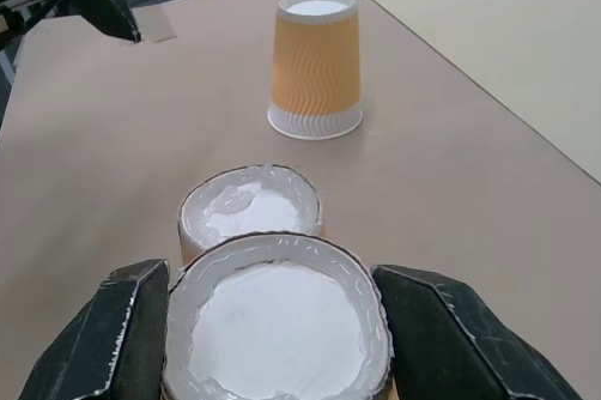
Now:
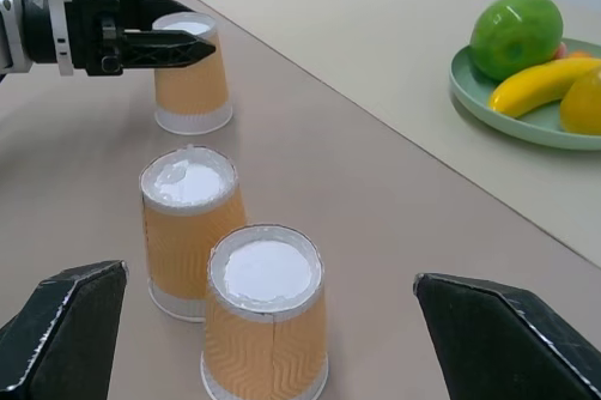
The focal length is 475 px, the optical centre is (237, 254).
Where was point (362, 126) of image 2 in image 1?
[541, 155]
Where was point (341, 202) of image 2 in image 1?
[490, 264]
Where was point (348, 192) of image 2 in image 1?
[504, 249]
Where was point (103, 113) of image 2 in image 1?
[210, 102]
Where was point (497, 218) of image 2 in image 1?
out of view
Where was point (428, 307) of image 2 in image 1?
on the gripper
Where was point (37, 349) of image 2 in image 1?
on the gripper
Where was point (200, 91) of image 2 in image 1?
[323, 87]
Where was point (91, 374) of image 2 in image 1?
on the gripper
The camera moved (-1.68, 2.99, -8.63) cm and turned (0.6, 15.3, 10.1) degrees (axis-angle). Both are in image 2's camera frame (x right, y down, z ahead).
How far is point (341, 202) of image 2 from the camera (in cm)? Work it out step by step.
Same point in image 1: (490, 264)
Lens distortion: small
Corrected for the turn = (490, 264) rotated by (-0.6, -15.3, -10.1) degrees = (343, 238)
Parallax in y = 238 - 202 = 36 px
Pixels from centre = 238 - 254 = -16 px
Depth = (focal length × move down - pixels from centre × move ahead) / parallax = (475 × 2.99 - (-16) × (-8.63)) / 36 = (1420.25 - 138.08) / 36 = 1282.17 / 36 = 35.6 cm
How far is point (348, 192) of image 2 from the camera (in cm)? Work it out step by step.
Same point in image 1: (504, 249)
Lens distortion: small
Corrected for the turn = (504, 249) rotated by (-0.6, -15.3, -10.1) degrees = (352, 223)
Parallax in y = 223 - 192 = 31 px
Pixels from centre = 223 - 254 = -31 px
Depth = (focal length × move down - pixels from centre × move ahead) / parallax = (475 × 2.99 - (-31) × (-8.63)) / 31 = (1420.25 - 267.53) / 31 = 1152.72 / 31 = 37.2 cm
